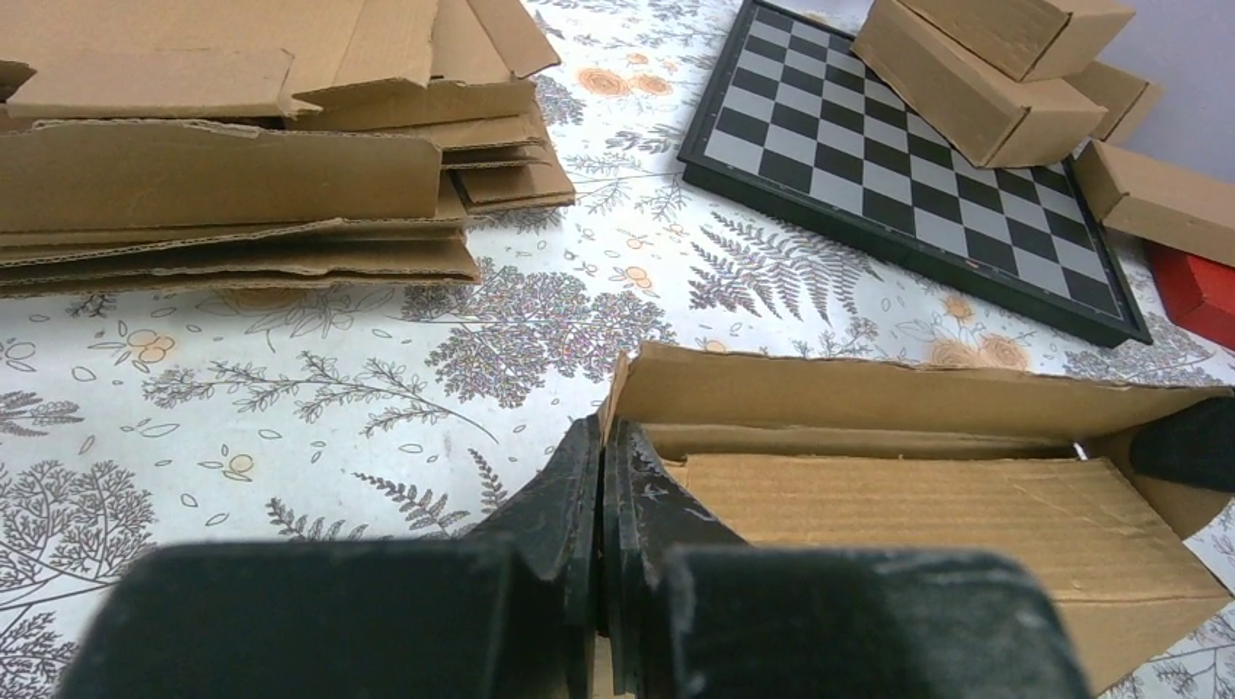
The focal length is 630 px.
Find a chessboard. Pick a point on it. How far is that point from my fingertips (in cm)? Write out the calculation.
Where the fingertips would meet: at (611, 435), depth ~ 14.9 cm
Chessboard: at (809, 144), depth ~ 43.2 cm
Forward = object depth - fingertip depth = 43.2 - 14.9 = 28.3 cm
Right of the fingertips ~ 13.3 cm
Down from the fingertips ~ -16.5 cm
Straight-line distance = sqrt(forward**2 + right**2 + down**2) = sqrt(28.3**2 + 13.3**2 + (-16.5)**2) = 35.4 cm
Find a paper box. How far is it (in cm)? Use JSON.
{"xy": [1040, 37], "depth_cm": 44.7}
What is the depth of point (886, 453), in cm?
18.3
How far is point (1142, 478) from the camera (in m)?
0.190
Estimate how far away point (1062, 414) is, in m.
0.182
